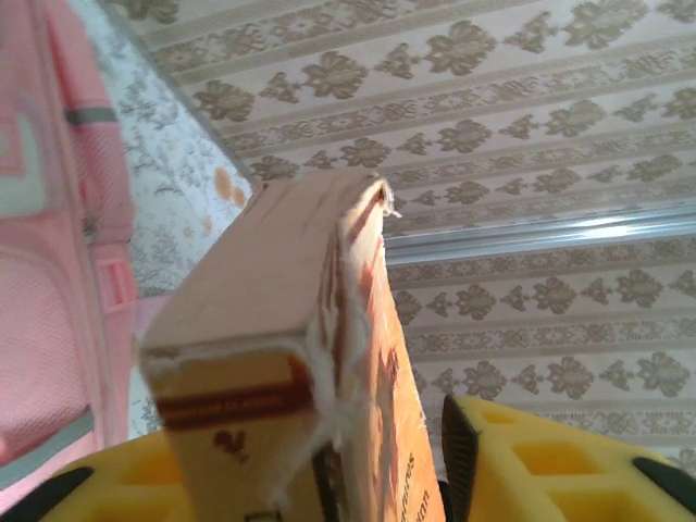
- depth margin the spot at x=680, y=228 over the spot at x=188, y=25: 12.4 inches
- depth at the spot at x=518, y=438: 2.8 inches
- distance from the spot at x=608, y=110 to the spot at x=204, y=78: 18.9 inches
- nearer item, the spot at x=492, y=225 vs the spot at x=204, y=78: the spot at x=204, y=78
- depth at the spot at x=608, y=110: 20.3 inches
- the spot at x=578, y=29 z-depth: 16.4 inches
